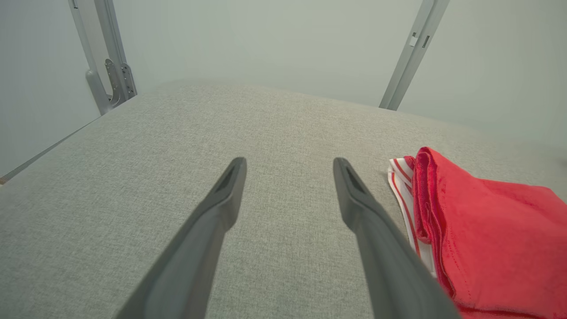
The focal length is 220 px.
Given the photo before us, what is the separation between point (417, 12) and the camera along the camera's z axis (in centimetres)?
56.3

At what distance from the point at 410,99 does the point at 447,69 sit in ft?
0.412

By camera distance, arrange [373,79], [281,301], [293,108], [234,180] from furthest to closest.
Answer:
[373,79] → [293,108] → [281,301] → [234,180]

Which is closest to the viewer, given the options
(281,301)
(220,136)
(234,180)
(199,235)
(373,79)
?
(199,235)

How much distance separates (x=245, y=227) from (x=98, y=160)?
0.598 ft

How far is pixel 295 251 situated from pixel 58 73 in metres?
0.746

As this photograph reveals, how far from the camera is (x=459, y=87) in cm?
66.0

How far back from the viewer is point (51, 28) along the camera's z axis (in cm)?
48.2

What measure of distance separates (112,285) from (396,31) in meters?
0.767

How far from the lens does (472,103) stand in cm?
68.5

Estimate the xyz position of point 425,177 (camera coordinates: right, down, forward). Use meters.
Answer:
(0.155, 0.025, 0.234)

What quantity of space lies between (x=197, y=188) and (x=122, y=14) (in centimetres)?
72.3

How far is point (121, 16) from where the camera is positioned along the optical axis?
62.2 centimetres

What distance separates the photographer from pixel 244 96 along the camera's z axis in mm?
389

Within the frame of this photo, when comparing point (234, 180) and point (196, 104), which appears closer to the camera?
point (234, 180)

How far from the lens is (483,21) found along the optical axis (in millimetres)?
544

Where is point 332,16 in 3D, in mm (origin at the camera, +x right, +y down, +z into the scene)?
(131, -379, 585)

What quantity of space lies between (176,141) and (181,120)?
4.8cm

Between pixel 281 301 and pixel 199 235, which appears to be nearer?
pixel 199 235

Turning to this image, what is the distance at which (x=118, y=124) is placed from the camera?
0.932ft

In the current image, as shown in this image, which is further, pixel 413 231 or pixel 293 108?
pixel 293 108

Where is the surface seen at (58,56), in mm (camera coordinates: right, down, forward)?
(-576, -251, 514)

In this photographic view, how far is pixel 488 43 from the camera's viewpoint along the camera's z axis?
57.3 centimetres
